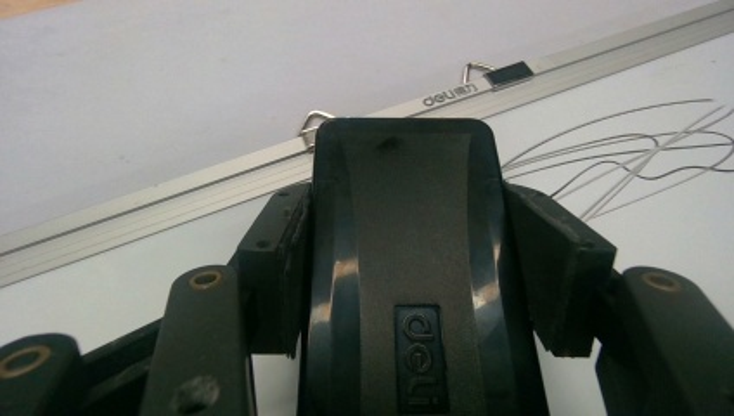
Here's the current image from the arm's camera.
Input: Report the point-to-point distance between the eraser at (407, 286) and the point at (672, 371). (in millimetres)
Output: 43 mm
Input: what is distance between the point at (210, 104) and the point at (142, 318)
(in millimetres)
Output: 90 mm
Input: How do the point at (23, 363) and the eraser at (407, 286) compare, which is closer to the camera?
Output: the point at (23, 363)
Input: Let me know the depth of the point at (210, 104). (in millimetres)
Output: 158 mm
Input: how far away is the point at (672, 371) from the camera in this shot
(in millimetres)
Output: 47 mm
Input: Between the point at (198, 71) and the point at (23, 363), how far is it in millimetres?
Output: 146 mm
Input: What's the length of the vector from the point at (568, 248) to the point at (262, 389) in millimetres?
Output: 77 mm
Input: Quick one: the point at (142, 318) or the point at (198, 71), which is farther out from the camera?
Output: the point at (198, 71)
